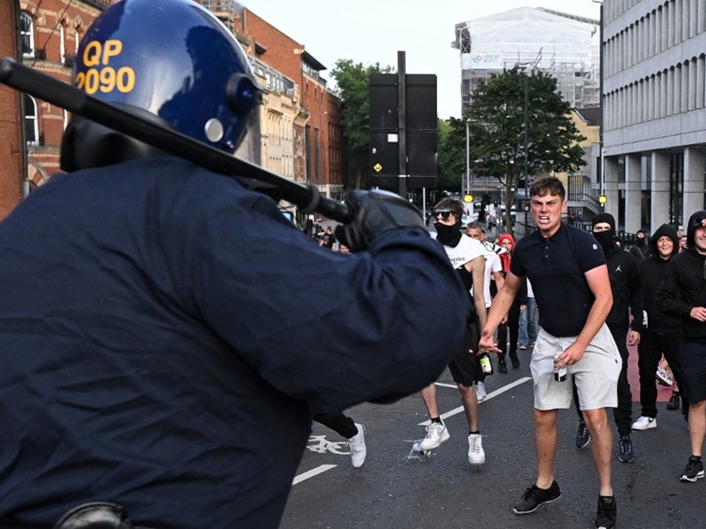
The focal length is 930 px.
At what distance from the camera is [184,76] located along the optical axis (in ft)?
5.44

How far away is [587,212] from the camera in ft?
227

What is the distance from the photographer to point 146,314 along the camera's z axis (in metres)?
1.47

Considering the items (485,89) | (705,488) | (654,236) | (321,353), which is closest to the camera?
(321,353)

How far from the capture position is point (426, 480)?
22.0 ft

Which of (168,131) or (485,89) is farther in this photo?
(485,89)

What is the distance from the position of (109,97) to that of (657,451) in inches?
270

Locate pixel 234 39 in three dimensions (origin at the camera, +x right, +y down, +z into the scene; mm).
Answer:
(-237, -449, 1846)

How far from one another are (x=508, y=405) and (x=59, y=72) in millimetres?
22005

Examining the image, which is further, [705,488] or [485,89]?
[485,89]

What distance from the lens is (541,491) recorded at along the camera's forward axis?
5.92m

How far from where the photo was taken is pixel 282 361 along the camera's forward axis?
144 centimetres

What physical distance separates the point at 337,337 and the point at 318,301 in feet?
0.21

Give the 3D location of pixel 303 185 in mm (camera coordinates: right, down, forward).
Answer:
(-90, -143, 1679)

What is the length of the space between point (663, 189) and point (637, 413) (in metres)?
41.7

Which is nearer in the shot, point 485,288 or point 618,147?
point 485,288

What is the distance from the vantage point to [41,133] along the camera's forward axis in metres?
27.4

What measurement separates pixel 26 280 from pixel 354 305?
1.81 feet

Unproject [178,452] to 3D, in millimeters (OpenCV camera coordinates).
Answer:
(-280, 302, 1483)

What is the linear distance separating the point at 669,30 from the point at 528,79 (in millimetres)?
7946

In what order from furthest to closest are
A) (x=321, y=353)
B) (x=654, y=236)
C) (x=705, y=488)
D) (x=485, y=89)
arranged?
1. (x=485, y=89)
2. (x=654, y=236)
3. (x=705, y=488)
4. (x=321, y=353)

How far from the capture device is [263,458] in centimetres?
159

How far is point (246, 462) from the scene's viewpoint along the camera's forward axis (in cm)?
156
